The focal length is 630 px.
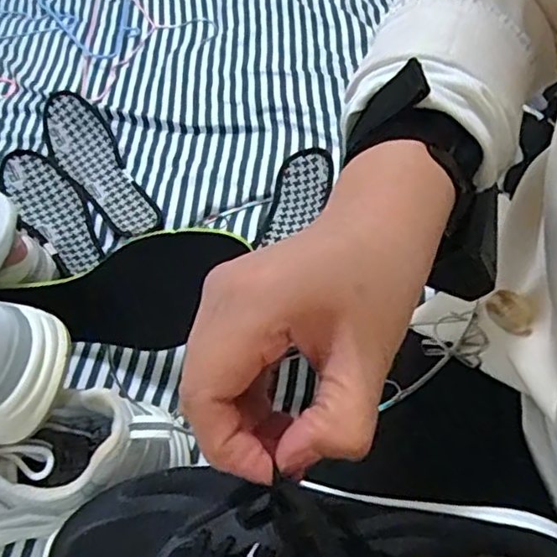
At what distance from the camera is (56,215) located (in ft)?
2.142

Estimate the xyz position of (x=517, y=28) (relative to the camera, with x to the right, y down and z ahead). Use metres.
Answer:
(0.120, -0.126, 0.323)

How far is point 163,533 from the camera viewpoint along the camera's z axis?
0.352 meters

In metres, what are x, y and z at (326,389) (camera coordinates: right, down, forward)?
(0.017, 0.039, 0.234)

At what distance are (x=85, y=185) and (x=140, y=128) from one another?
4.08 inches

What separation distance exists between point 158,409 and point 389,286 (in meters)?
0.330

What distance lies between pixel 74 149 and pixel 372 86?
0.491 meters

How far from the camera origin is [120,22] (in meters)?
0.831

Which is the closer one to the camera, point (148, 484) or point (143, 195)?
point (148, 484)

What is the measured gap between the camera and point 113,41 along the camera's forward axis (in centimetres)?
80.9

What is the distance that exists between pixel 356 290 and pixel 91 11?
0.789 meters

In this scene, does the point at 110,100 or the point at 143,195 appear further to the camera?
the point at 110,100

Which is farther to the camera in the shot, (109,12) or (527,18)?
(109,12)

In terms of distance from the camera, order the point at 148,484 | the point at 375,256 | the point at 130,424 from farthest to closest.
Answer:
the point at 130,424 → the point at 148,484 → the point at 375,256

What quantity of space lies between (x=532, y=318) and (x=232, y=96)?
0.500 m

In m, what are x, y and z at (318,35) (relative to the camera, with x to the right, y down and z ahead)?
(0.053, -0.321, 0.821)

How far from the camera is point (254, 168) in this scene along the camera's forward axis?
0.688 metres

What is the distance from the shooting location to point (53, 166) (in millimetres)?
685

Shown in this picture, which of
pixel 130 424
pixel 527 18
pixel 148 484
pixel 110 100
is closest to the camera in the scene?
pixel 527 18

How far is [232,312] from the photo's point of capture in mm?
222

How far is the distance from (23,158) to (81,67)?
18.3 centimetres

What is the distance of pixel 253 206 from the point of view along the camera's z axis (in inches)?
26.36

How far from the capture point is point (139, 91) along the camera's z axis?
0.763 m
